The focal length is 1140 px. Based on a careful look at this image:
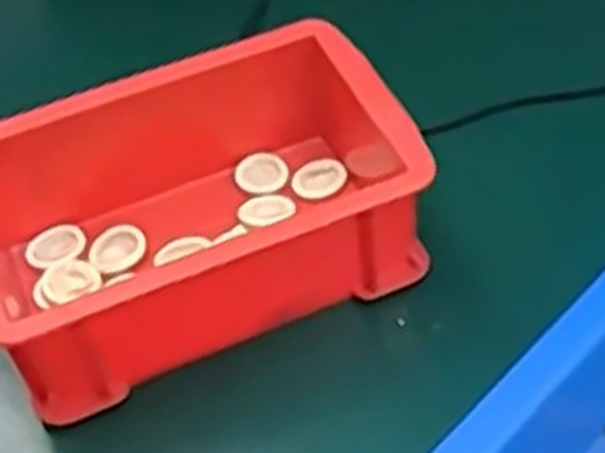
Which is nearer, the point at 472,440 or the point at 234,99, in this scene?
the point at 472,440

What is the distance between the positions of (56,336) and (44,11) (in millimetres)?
312

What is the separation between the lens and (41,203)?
42.3 centimetres

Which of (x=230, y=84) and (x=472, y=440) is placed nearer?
(x=472, y=440)

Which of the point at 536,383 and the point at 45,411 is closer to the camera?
the point at 536,383

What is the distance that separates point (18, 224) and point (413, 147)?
0.498ft

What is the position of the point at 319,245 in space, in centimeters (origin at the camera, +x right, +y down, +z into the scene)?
(0.5, 0.6, 36.8)

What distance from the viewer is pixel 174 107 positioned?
0.42m

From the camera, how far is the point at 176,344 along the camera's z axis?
377 mm

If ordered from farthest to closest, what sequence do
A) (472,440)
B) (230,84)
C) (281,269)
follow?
(230,84), (281,269), (472,440)

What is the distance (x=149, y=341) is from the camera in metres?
0.37

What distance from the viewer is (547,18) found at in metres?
0.50

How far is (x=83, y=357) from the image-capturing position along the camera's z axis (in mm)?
357

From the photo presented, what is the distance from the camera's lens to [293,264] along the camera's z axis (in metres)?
0.37

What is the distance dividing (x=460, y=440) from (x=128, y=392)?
0.396ft

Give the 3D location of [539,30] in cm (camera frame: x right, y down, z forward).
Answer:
(10.4, -8.6, 49.1)

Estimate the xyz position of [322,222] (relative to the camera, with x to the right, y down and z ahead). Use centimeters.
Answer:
(0.6, -0.1, 35.7)

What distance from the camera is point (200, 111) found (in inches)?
16.75

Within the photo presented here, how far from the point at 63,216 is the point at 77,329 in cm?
9.7

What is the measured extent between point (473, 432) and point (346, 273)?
0.09 metres

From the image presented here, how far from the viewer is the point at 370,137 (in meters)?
0.44

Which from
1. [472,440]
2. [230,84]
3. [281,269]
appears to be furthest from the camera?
[230,84]

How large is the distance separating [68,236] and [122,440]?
79 millimetres
